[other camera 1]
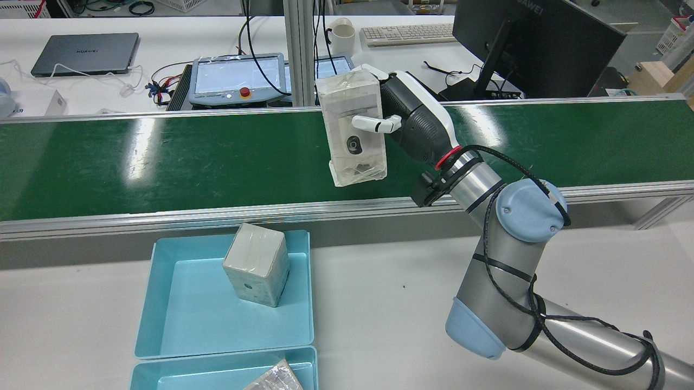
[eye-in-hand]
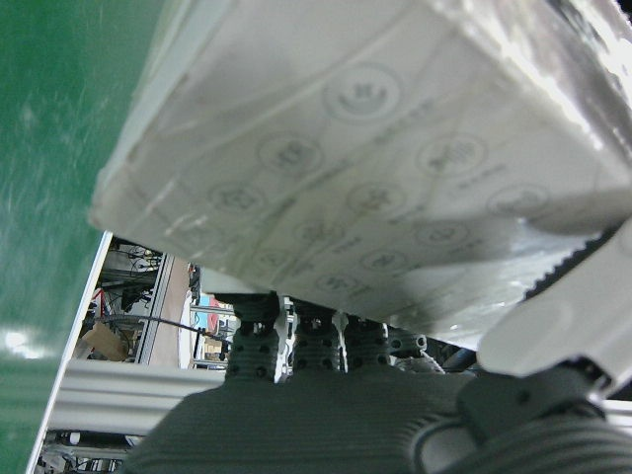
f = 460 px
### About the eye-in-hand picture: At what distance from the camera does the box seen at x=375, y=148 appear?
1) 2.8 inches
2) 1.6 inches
1) 2.8 inches

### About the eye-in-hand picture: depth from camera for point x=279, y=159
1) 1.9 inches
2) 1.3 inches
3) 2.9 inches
3) 2.9 inches

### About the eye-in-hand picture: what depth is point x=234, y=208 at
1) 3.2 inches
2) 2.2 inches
1) 3.2 inches

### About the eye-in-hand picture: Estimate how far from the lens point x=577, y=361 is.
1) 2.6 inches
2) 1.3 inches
1) 2.6 inches

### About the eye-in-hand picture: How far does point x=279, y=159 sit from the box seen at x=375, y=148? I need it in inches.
0.6 inches

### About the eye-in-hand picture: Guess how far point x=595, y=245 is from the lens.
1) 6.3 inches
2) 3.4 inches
2) 3.4 inches

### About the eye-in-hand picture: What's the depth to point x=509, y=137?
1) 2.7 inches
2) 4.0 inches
1) 2.7 inches

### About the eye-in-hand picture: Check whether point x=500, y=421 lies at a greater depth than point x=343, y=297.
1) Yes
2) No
2) No

